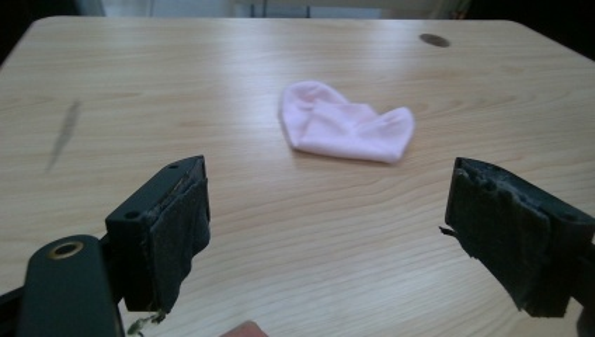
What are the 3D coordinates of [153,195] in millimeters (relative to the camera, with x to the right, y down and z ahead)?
(-34, 6, 72)

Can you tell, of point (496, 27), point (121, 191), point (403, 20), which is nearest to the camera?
point (121, 191)

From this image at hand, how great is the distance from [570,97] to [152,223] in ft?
1.71

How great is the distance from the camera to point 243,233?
19.7cm

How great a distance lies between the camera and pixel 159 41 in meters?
0.37

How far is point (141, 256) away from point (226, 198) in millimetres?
151

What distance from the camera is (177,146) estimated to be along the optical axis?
0.24 meters

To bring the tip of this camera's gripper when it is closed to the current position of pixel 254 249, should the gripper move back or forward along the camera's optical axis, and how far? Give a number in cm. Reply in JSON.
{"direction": "forward", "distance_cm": 7.7}

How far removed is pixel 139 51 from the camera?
344 mm

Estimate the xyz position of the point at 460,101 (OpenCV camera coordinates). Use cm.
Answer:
(19.0, -7.8, 35.3)

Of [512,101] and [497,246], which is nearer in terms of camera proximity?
[497,246]

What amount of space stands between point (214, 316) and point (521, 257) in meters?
0.14

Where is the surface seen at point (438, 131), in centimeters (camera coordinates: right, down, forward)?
(14.1, -3.8, 30.5)

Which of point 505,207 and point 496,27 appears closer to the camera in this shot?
point 505,207

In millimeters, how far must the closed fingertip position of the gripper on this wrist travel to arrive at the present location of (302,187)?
118

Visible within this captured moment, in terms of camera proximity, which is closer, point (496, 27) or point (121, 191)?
point (121, 191)

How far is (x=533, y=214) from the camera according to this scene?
6.6 cm

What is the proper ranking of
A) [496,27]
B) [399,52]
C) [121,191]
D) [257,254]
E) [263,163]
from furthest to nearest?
[496,27] > [399,52] > [263,163] > [121,191] > [257,254]

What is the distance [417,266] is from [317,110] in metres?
0.15

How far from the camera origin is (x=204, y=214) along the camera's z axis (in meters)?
0.09

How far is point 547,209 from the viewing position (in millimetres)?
64

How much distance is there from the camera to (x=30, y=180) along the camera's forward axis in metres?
0.20

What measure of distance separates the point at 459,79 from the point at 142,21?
1.387 feet

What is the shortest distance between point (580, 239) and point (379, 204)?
16.8cm

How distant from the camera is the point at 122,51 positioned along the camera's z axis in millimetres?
339

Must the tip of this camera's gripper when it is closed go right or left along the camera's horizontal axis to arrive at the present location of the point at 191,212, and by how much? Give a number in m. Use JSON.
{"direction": "left", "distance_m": 0.038}

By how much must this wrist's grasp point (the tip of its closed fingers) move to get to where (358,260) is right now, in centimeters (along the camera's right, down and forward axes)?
(2.9, 5.1, 8.0)
